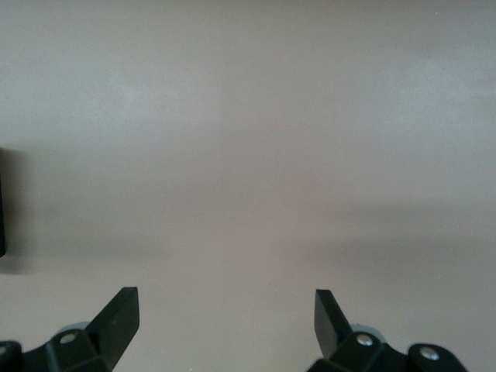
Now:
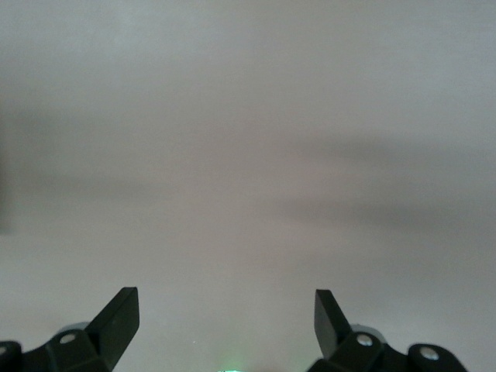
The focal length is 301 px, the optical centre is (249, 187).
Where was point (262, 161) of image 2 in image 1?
[235, 194]
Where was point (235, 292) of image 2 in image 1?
[224, 313]
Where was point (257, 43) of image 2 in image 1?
[222, 108]
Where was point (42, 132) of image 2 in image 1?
[64, 185]
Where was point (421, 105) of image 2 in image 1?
[350, 141]
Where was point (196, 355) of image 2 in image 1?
out of view
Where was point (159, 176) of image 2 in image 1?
[154, 213]
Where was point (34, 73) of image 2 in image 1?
[61, 142]
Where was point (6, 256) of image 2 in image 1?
[27, 294]
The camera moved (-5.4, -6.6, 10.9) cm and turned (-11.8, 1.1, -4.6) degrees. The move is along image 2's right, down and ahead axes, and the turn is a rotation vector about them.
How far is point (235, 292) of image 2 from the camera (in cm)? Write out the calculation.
In image 1: (224, 313)
Lens distortion: small
Without the rotation = (224, 313) rotated by (11.8, -1.1, 4.6) degrees = (213, 243)
Shift in y = 243 − 292 = -49 px
Pixels from centre = 243 − 187 = 56 px
Depth = (focal length × move down − pixels from centre × move ahead) / shift = (301 × (-6.6) − 56 × 10.9) / (-49) = (-1986.6 − 610.4) / (-49) = -2597 / (-49) = 53.0 cm
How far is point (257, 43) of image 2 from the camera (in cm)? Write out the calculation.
In image 1: (222, 108)
Lens distortion: small
Without the rotation = (222, 108) rotated by (11.8, -1.1, 4.6) degrees = (223, 34)
Shift in x = 223 − 257 = -34 px
Pixels from centre = 223 − 249 = -26 px
Depth = (focal length × move right − pixels from centre × move ahead) / shift = (301 × (-5.4) − (-26) × 10.9) / (-34) = (-1625.4 − (-283.4)) / (-34) = -1342 / (-34) = 39.5 cm
